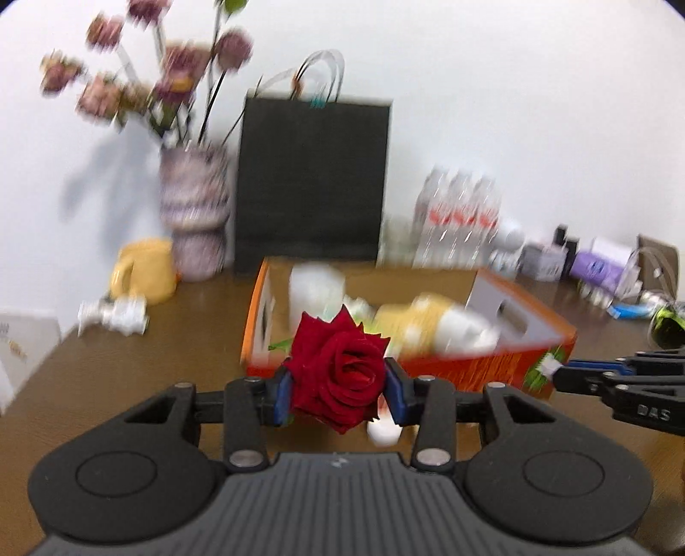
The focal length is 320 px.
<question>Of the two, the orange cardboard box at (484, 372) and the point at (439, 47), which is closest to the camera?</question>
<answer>The orange cardboard box at (484, 372).</answer>
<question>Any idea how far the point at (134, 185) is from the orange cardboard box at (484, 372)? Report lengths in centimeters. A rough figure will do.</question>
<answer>71 cm.</answer>
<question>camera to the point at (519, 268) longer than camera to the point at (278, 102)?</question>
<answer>Yes.</answer>
